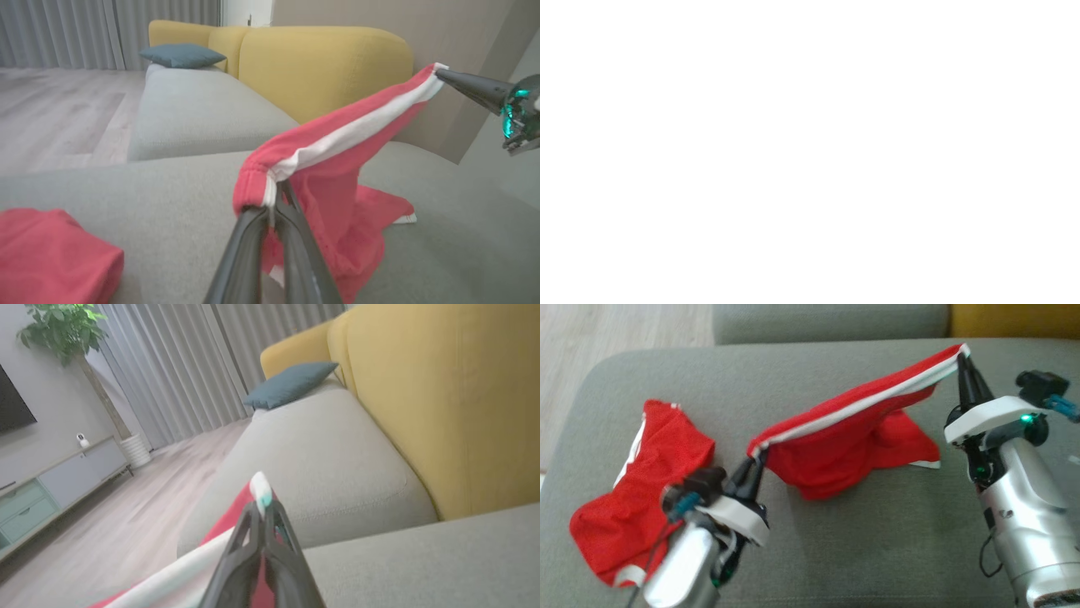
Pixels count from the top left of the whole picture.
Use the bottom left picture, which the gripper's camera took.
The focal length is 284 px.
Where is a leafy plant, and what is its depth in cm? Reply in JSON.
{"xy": [63, 325], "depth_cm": 277.2}
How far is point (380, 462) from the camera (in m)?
0.61
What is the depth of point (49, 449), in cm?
268.2
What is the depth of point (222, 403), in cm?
376.2
